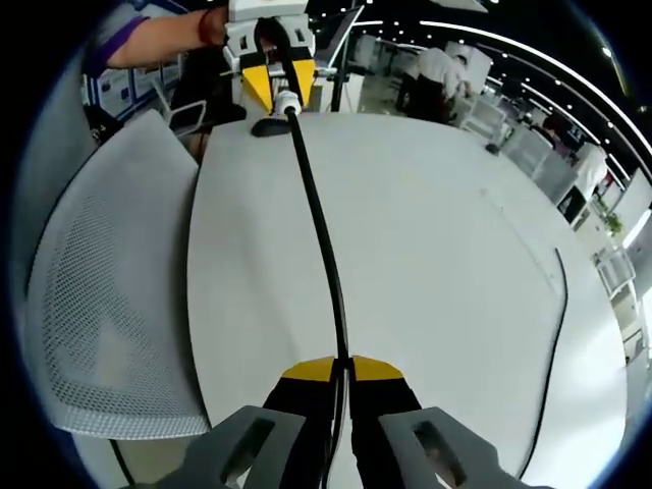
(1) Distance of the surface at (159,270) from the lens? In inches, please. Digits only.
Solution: 7.7
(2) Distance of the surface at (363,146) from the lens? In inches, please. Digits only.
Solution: 17.3
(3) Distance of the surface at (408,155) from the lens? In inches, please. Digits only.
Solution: 17.6
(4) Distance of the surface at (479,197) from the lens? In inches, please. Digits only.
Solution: 15.5
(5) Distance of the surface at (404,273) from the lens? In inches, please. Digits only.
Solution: 9.7
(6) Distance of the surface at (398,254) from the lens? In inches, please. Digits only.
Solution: 10.4
